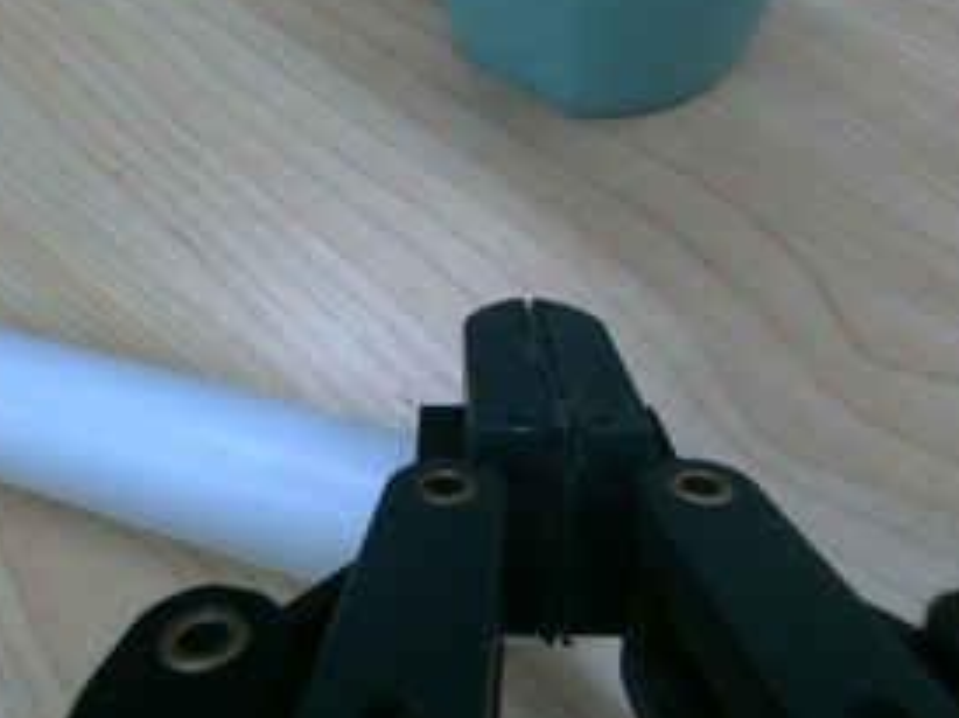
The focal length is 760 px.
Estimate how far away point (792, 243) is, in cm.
14.5
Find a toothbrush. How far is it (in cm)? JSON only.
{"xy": [225, 467], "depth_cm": 9.9}
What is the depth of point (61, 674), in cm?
12.0
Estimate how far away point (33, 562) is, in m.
0.129
